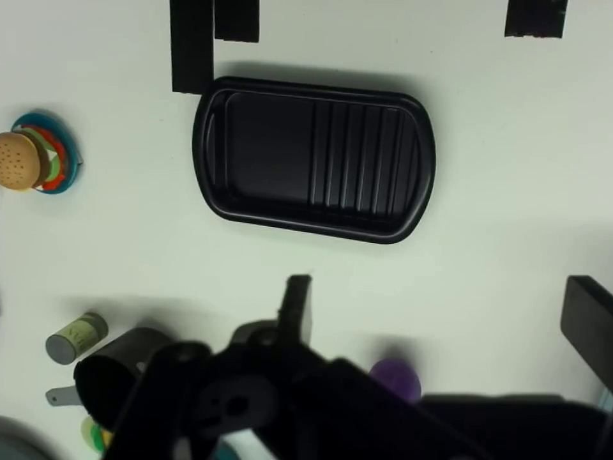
**Going by depth from the camera, is point (60,164) the nearer one relative to the white worktop at (476,269)? Answer in JSON.**
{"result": false}

**Going by depth from the camera, is point (346,261) the nearer one relative to point (525,229)? Answer in JSON.**
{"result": false}

**Going by depth from the camera, is point (446,263) the nearer one relative to point (253,270)? Answer in JSON.**
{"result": true}

